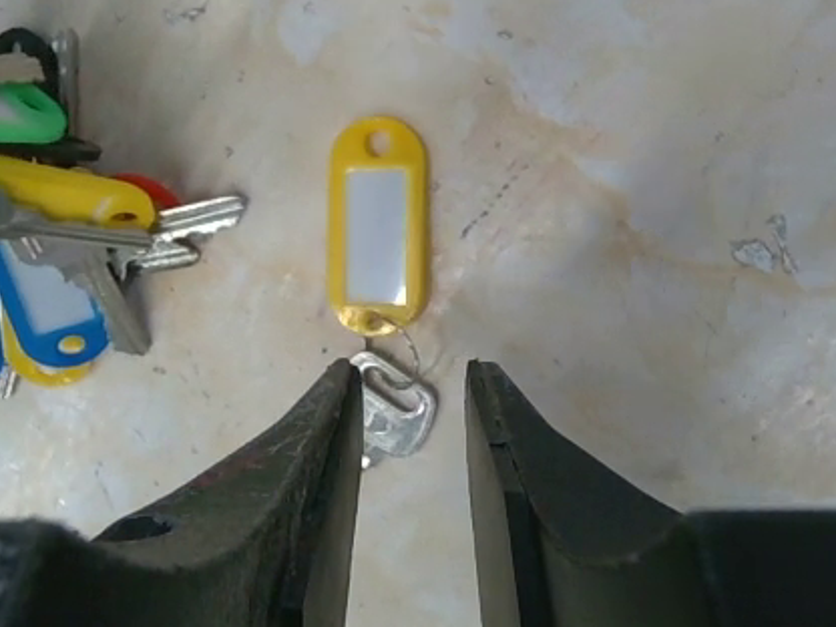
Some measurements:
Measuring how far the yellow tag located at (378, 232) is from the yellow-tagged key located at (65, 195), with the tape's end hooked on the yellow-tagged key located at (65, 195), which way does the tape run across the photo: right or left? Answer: right
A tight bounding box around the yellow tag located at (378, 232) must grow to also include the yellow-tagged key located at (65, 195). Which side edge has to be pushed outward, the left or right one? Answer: left
